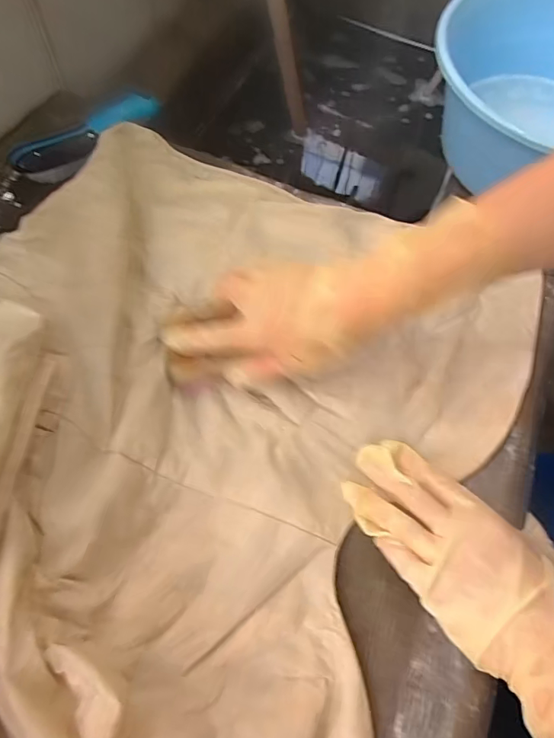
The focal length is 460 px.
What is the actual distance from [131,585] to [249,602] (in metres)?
0.083

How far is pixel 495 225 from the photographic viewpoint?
29.6 centimetres

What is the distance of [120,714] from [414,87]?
98.2cm

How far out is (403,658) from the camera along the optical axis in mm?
329

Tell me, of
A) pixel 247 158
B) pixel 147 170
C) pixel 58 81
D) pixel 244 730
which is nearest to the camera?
pixel 244 730

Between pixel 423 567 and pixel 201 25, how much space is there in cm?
80.9

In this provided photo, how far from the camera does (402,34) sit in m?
0.893

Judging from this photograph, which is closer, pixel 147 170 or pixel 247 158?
pixel 147 170

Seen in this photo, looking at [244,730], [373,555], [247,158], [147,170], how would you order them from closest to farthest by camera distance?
[244,730] < [373,555] < [147,170] < [247,158]

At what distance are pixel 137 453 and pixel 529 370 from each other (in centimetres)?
33.1

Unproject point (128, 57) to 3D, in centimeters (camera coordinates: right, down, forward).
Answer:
(-21.6, -45.4, 65.8)

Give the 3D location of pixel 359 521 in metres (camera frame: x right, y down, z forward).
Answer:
(0.063, 0.116, 0.361)

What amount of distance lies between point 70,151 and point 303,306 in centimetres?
32.4

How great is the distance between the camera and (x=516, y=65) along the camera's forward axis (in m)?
0.626

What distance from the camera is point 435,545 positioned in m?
0.329

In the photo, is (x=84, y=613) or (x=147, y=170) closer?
(x=84, y=613)

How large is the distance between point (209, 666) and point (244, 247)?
0.335 metres

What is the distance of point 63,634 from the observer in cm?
29.5

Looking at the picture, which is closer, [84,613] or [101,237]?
[84,613]

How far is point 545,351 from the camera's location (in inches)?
16.92

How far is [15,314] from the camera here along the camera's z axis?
1.093ft

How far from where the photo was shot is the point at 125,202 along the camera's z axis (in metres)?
0.449

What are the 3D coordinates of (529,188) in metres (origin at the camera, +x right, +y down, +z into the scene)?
(0.159, -0.114, 0.290)
